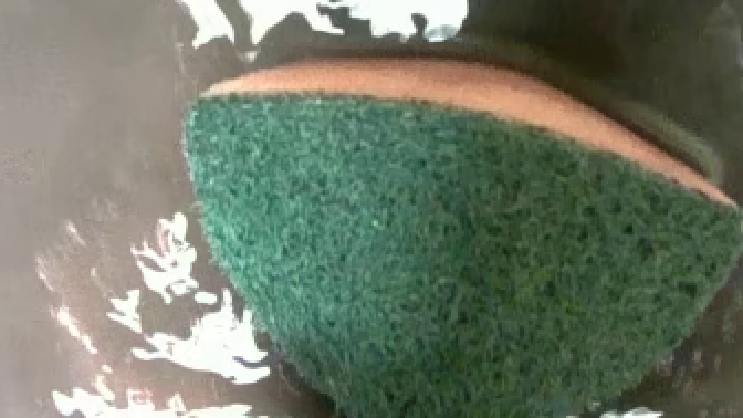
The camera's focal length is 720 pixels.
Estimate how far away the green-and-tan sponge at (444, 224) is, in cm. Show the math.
Real size ≈ 3.7 cm
Edges: (342, 96), (587, 404)
Apparent size = √((587 - 342)² + (404 - 96)²) = 394 px
Depth = focal length × real size / apparent size = 720 × 3.7 / 394 = 6.8 cm
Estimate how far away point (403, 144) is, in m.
0.06
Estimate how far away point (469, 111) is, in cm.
6.3
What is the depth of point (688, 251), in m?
0.07
